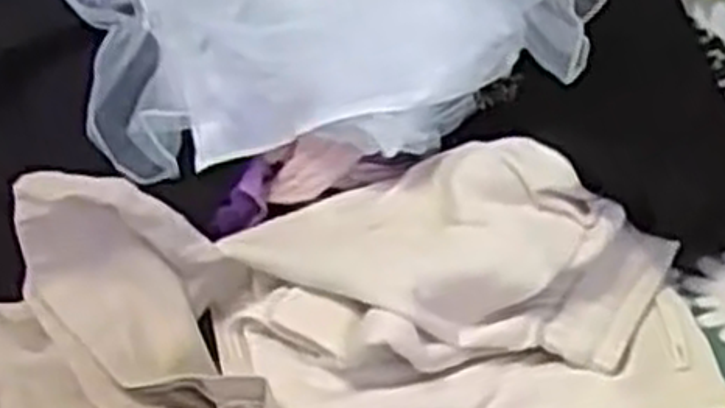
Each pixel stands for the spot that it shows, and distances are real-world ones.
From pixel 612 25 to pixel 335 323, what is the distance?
41.9cm

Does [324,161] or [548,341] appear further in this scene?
[324,161]

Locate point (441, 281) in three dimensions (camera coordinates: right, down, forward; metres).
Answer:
(0.050, 0.049, 0.735)

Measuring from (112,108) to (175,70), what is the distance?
5.4 centimetres

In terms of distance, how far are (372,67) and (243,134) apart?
0.11 m

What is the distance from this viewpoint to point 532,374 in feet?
2.46

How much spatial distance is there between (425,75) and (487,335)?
18.9 centimetres

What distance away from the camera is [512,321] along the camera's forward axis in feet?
2.47

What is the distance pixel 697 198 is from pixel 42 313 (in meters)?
0.49

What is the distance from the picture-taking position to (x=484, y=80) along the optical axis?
844 mm

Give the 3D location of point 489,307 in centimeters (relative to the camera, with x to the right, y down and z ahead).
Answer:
(8.2, 6.7, 74.6)

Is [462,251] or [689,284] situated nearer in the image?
[462,251]

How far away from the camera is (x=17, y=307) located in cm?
78.7

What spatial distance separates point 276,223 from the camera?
0.83 metres

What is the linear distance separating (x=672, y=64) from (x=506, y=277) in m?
0.34

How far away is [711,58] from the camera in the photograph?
3.273 ft

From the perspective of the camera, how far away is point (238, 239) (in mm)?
808

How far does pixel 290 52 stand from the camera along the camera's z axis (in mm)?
835

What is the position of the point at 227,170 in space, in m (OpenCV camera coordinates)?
(-0.098, -0.024, 0.843)

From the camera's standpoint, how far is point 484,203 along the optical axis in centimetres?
78.8

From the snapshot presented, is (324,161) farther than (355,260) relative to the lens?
Yes
